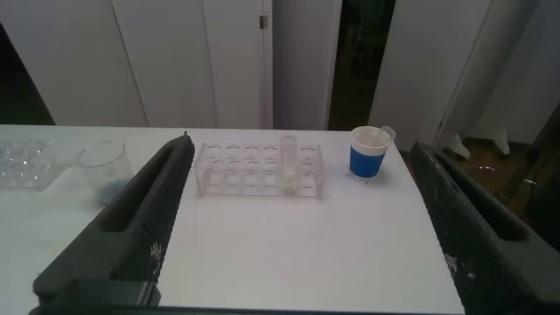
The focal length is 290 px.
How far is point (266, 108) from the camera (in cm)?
121.9
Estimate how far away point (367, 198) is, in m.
0.54
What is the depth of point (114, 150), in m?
0.51
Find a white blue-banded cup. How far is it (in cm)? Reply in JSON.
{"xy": [372, 139], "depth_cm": 56.7}
